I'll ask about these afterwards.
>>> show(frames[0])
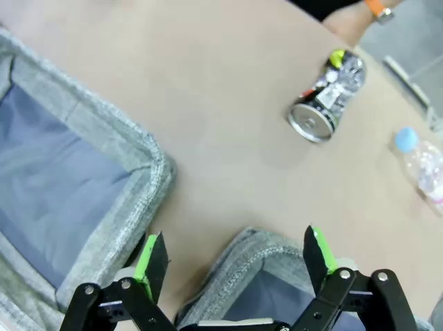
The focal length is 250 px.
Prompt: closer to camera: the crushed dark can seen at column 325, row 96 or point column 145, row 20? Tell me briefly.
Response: The crushed dark can seen at column 325, row 96 is nearer the lens.

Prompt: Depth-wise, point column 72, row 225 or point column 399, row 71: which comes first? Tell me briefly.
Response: Point column 72, row 225 is closest.

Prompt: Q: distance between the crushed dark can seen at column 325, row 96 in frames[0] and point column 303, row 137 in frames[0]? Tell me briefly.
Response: I'd say 0.055 m.

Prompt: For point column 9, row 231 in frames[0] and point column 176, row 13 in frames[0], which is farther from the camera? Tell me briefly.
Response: point column 176, row 13 in frames[0]

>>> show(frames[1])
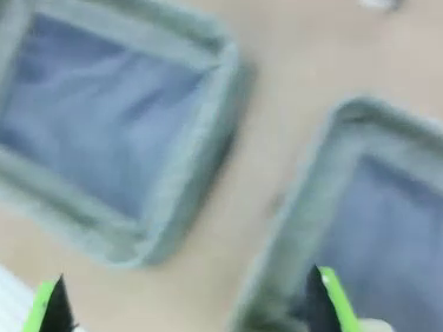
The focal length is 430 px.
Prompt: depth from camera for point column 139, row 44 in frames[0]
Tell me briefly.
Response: I'd estimate 0.263 m.

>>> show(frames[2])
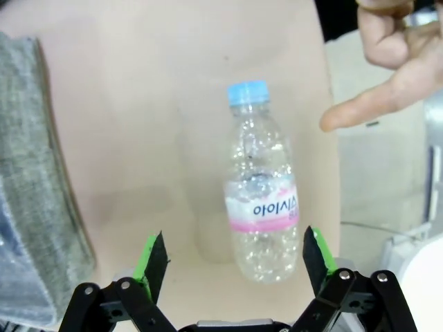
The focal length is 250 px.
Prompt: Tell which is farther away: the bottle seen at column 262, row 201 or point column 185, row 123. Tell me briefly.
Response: Point column 185, row 123 is further.

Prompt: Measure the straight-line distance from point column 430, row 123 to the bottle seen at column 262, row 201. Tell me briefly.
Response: I get 1.487 m.

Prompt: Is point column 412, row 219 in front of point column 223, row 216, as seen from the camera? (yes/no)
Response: no

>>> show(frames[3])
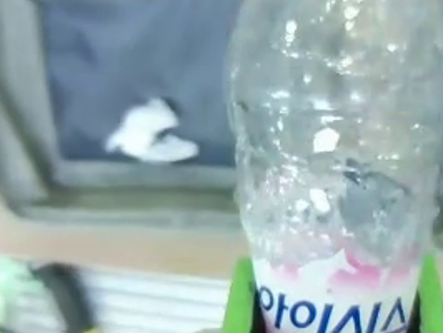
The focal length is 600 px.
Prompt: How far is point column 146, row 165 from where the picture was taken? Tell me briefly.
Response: 0.558 m or so.

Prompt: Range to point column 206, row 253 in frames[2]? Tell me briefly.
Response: 0.242 m.

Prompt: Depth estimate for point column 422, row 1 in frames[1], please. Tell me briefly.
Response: Somewhere near 0.381 m.

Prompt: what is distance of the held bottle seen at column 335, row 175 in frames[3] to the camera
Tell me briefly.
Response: Its depth is about 0.105 m.

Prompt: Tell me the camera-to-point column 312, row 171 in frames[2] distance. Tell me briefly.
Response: The camera is 0.228 m from point column 312, row 171 in frames[2].

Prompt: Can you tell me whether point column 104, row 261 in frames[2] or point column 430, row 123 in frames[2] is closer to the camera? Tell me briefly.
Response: Closer: point column 104, row 261 in frames[2]

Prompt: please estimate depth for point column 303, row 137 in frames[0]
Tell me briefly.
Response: It's 0.272 m away.

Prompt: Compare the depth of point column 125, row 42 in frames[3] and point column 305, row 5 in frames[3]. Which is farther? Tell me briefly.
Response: Probably point column 125, row 42 in frames[3].

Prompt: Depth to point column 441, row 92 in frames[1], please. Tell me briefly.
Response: It's roughly 0.370 m from the lens.

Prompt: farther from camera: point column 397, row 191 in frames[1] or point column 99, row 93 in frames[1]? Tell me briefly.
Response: I'd go with point column 99, row 93 in frames[1].

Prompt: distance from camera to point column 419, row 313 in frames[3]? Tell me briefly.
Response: 0.122 m or so.

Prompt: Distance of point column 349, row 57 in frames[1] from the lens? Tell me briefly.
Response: 0.389 m from the camera.

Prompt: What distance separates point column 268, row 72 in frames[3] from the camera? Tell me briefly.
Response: Estimated at 0.107 m.

